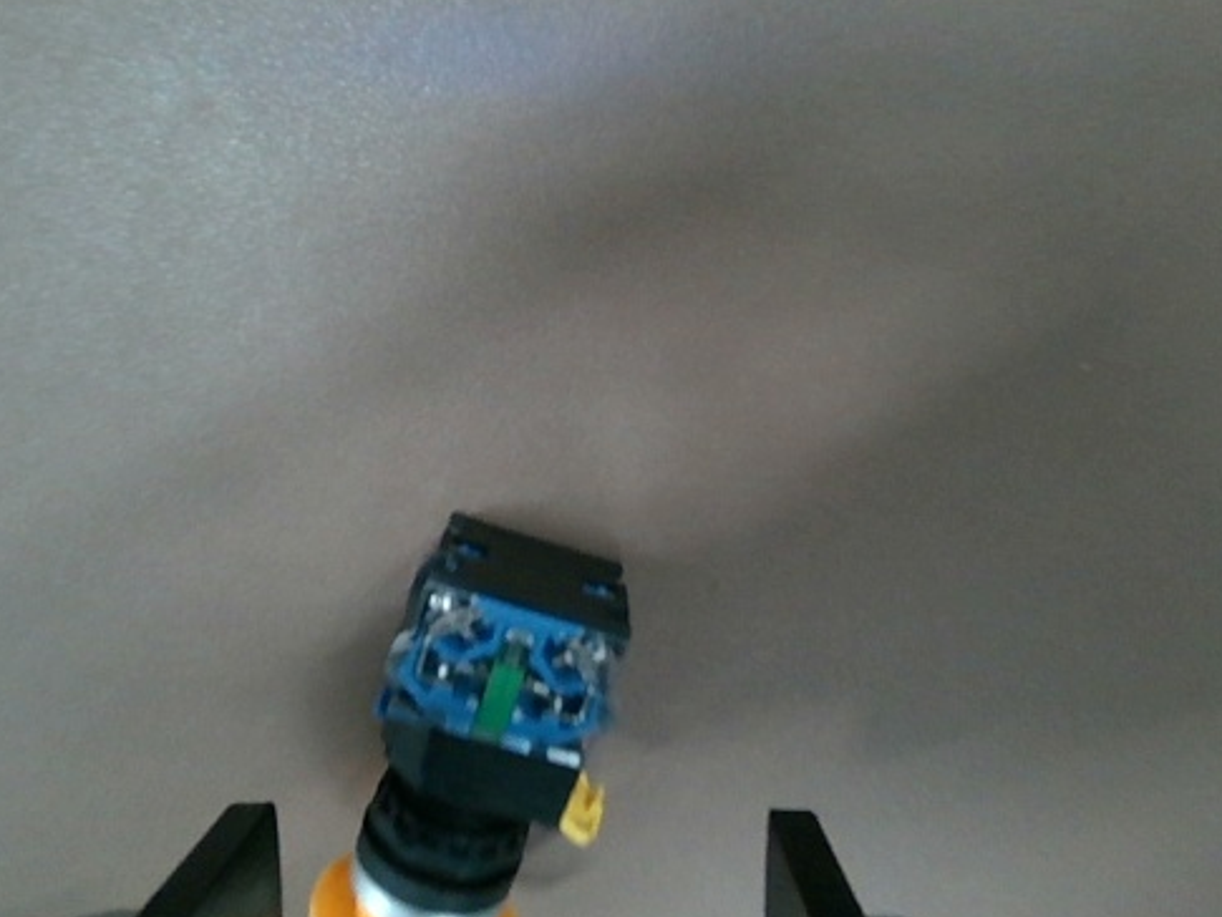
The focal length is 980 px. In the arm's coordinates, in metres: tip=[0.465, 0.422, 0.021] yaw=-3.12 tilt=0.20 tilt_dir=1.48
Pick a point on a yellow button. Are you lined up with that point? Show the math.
Yellow button: pixel (492, 744)
Where the gripper would land: (531, 847)
Gap right in the image ≈ -0.005 m
Gap up in the image ≈ 0.024 m
Image right, in the arm's axes = (cos(yaw), sin(yaw)) = (cos(-3.12), sin(-3.12)) = (-1.000, -0.022)
Image up, in the arm's axes = (-sin(yaw), cos(yaw)) = (0.022, -1.000)
Move = gap right * image right + gap up * image up = -0.005 * (-1.000, -0.022) + 0.024 * (0.022, -1.000) = (0.006, -0.024) m
New position = tip + move = (0.465, 0.422) + (0.006, -0.024) = (0.471, 0.398) m
Length of the move = sqrt(0.006^2 + (-0.024)^2) = 0.025 m
Lined up (within 0.02 m)? 0.025 >= 0.02, so no
